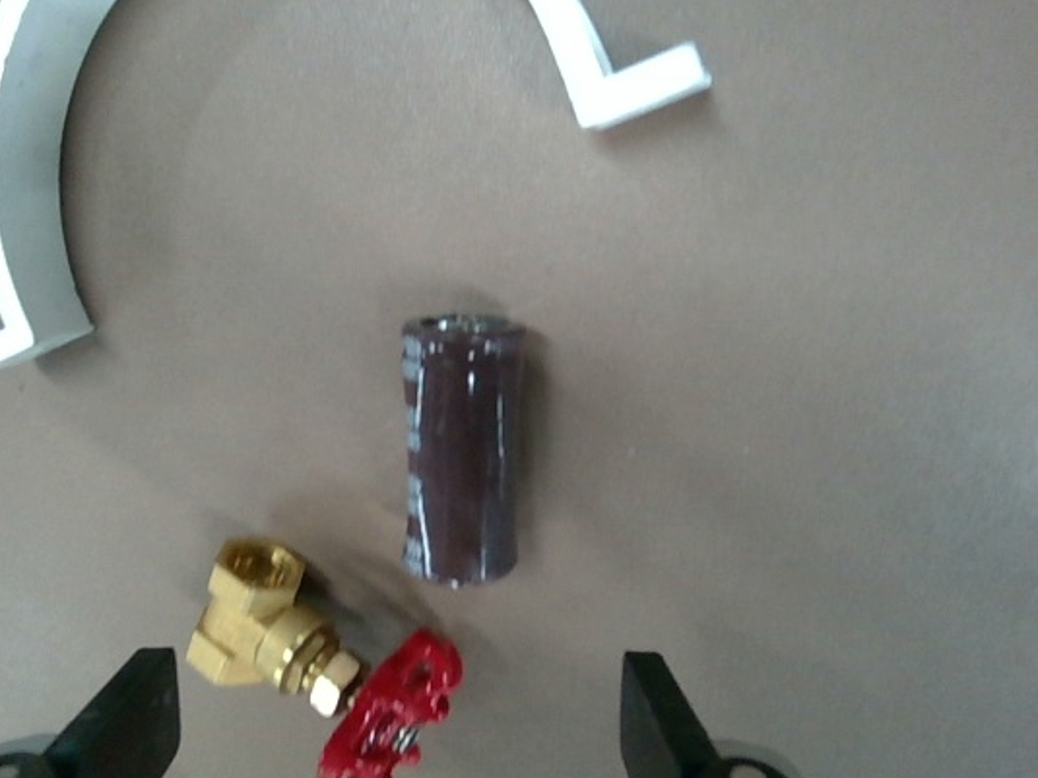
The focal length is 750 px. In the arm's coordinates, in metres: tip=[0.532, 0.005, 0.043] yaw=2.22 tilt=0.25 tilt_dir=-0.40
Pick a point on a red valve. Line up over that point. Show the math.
Red valve: pixel (404, 695)
Spot straight below the gripper: (427, 634)
Error right in the image ~ -0.003 m
Error up in the image ~ -0.010 m
Image right, in the arm's axes = (cos(yaw), sin(yaw)) = (cos(2.22), sin(2.22)) = (-0.605, 0.797)
Image up, in the arm's axes = (-sin(yaw), cos(yaw)) = (-0.797, -0.605)
Move = error right * image right + error up * image up = -0.003 * (-0.605, 0.797) + (-0.010) * (-0.797, -0.605) = (0.010, 0.004) m
New position = tip + move = (0.532, 0.005) + (0.010, 0.004) = (0.542, 0.009) m
Length of the move = sqrt(0.010**2 + 0.004**2) = 0.011 m
Lined up before moving (within 0.02 m)? 0.011 < 0.02, so yes
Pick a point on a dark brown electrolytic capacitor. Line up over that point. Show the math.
Dark brown electrolytic capacitor: pixel (460, 359)
Spot straight below the gripper: (427, 634)
Error right in the image ~ 0.010 m
Error up in the image ~ 0.070 m
Image right, in the arm's axes = (cos(yaw), sin(yaw)) = (cos(2.22), sin(2.22)) = (-0.605, 0.797)
Image up, in the arm's axes = (-sin(yaw), cos(yaw)) = (-0.797, -0.605)
Move = error right * image right + error up * image up = 0.010 * (-0.605, 0.797) + 0.070 * (-0.797, -0.605) = (-0.062, -0.034) m
New position = tip + move = (0.532, 0.005) + (-0.062, -0.034) = (0.470, -0.029) m
Length of the move = sqrt((-0.062)**2 + (-0.034)**2) = 0.071 m
Lined up before moving (within 0.02 m)? 0.071 >= 0.02, so no
